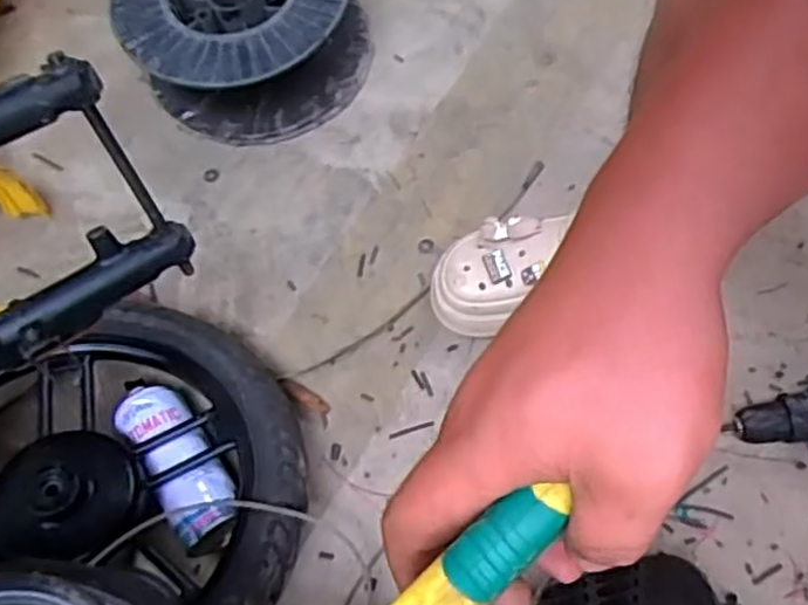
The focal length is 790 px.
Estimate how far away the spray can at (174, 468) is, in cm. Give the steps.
Edges: (134, 385), (223, 546)
Physical span ≈ 17.2 cm
Span in the image = √((223 - 134)² + (546 - 385)²) = 184 px
Distance from the camera = focal length × physical span / span in the image = 790 × 17.2 / 184 = 73.8 cm
